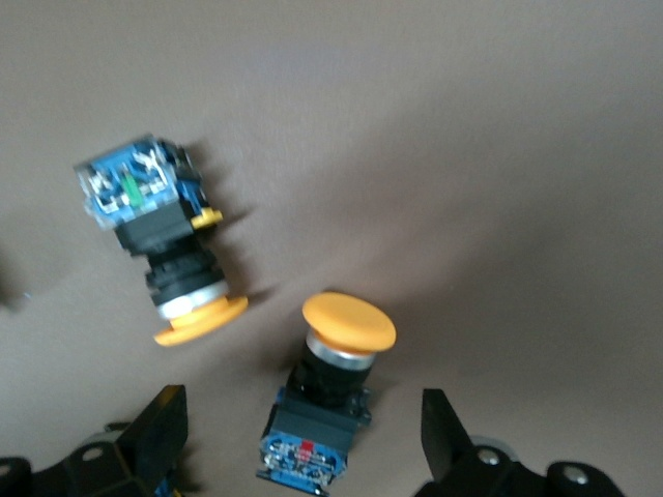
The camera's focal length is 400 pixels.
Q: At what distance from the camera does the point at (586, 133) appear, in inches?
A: 6.4 inches
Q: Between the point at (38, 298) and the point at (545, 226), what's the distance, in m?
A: 0.231 metres
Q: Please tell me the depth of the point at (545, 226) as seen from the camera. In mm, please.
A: 169 millimetres
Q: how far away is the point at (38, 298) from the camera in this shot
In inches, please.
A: 7.3 inches
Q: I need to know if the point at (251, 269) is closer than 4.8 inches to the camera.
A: No
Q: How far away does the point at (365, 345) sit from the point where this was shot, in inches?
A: 5.8 inches
